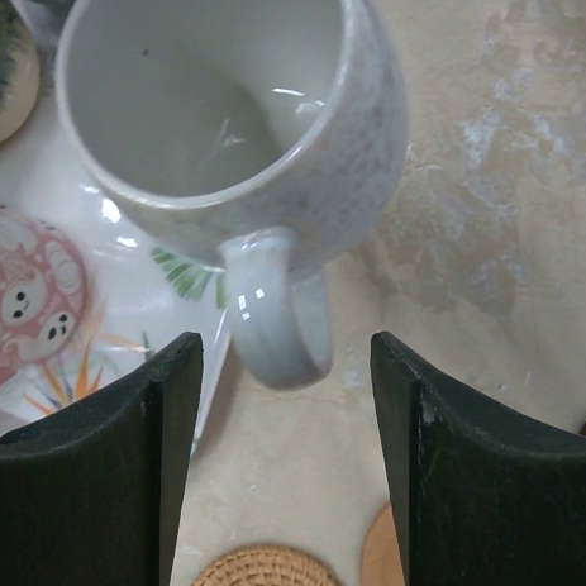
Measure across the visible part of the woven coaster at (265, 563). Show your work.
True size ≈ 6.0 cm
Opposite edges: (209, 565), (324, 565)
Size in pixels = 324 - 209 = 115 px
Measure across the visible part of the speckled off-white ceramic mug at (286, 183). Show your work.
True size ≈ 8.1 cm
Opposite edges: (100, 183), (396, 183)
Size in pixels = 396 - 100 = 296 px
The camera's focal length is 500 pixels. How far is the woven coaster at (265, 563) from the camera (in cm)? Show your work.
Distance from the camera = focal length * true size / size in pixels = 500 * 6.0 / 115 = 26.1 cm
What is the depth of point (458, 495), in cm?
7.3
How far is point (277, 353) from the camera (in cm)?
12.0
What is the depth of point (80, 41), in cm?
13.6
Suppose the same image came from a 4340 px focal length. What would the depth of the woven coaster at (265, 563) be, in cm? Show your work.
Distance from the camera = focal length * true size / size in pixels = 4340 * 6.0 / 115 = 226.4 cm
